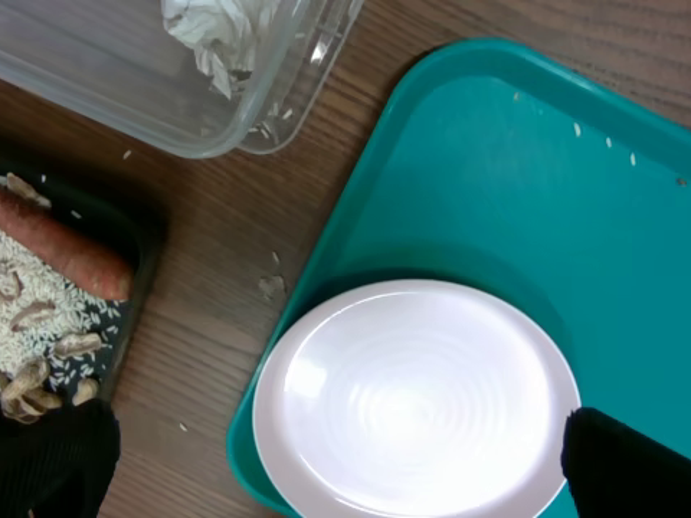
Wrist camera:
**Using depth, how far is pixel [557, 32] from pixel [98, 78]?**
23.9 cm.

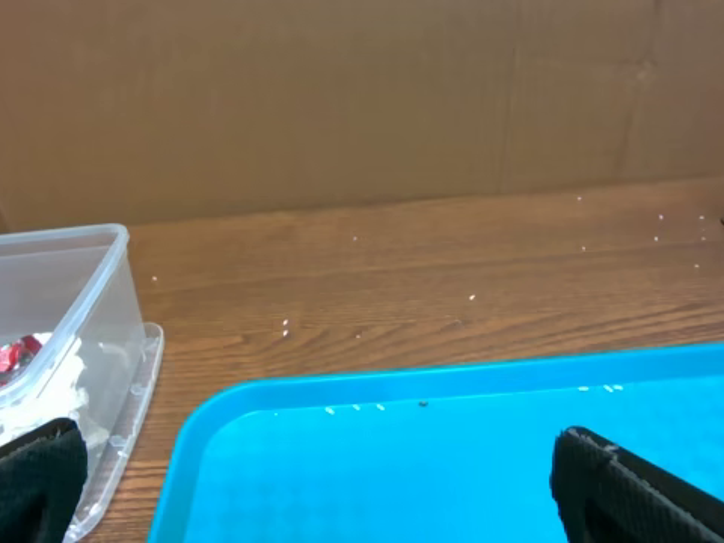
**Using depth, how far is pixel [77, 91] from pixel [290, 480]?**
50.2 cm.

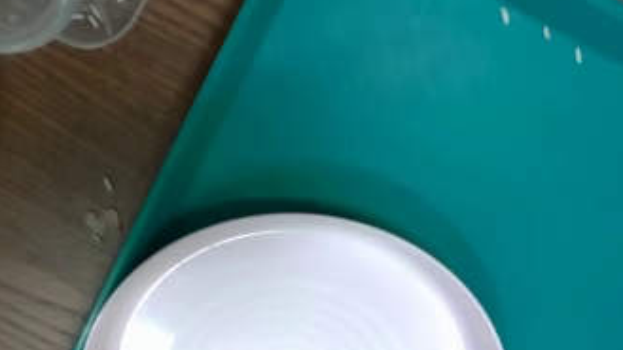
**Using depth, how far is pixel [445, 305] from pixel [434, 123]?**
7.8 cm.

